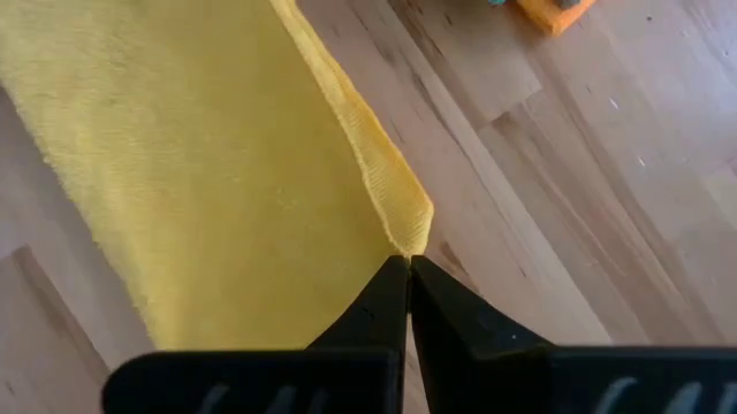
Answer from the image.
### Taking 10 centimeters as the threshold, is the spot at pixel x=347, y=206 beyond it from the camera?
yes

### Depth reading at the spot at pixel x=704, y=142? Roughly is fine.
about 20 centimeters

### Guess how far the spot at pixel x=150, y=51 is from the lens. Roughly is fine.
about 18 centimeters

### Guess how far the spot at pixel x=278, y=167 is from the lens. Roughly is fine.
about 18 centimeters

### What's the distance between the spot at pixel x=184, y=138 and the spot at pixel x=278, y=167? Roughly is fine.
about 5 centimeters

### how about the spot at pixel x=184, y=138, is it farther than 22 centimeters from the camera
no

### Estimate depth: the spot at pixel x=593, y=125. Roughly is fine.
about 20 centimeters

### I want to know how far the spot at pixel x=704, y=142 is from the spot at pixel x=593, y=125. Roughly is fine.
about 6 centimeters

